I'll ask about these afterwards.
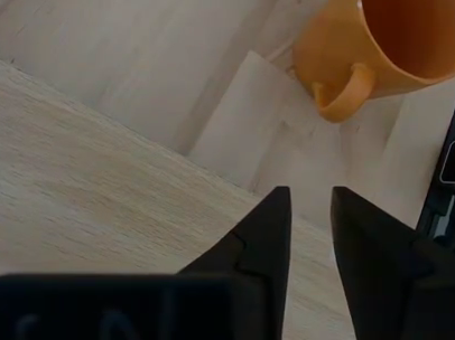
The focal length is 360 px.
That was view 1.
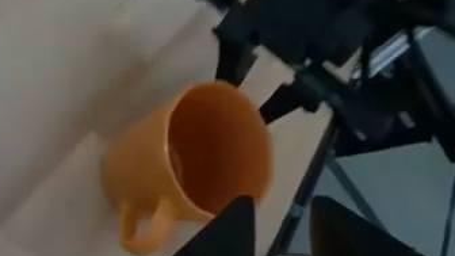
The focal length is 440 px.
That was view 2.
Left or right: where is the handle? left
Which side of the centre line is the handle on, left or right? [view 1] right
